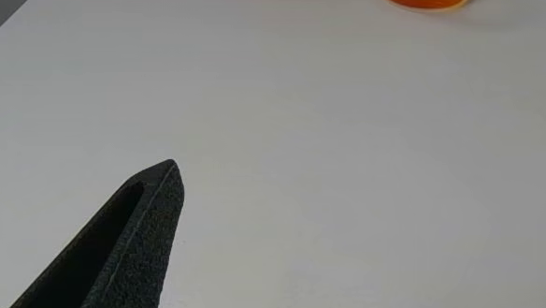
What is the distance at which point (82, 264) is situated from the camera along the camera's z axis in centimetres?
9.6

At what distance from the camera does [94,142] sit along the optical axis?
349 millimetres

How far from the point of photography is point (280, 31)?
1.424 ft

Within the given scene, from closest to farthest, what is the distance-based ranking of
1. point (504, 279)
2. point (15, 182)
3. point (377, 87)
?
point (504, 279), point (15, 182), point (377, 87)

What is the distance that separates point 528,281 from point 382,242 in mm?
69

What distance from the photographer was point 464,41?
0.410 m

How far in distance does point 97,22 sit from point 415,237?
28.7 centimetres

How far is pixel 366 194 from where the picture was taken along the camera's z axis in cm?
30.3

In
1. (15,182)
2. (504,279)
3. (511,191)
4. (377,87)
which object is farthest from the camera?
(377,87)

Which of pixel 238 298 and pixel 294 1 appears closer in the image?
pixel 238 298

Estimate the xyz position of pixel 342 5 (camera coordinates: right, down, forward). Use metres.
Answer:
(0.054, -0.112, 0.461)

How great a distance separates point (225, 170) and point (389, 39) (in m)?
0.166

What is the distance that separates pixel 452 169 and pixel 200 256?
0.137 m

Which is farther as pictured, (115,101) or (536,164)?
(115,101)

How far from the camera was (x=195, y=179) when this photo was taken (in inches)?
12.62

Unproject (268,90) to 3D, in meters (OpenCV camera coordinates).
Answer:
(-0.001, -0.038, 0.377)

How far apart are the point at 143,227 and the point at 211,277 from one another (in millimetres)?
170

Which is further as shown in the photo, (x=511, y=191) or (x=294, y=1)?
(x=294, y=1)

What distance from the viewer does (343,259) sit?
272mm

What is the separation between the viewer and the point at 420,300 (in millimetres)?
250

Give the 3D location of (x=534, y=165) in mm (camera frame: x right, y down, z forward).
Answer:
(142, 6, 309)

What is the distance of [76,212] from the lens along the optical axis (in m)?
0.308

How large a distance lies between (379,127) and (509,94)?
9.0 centimetres
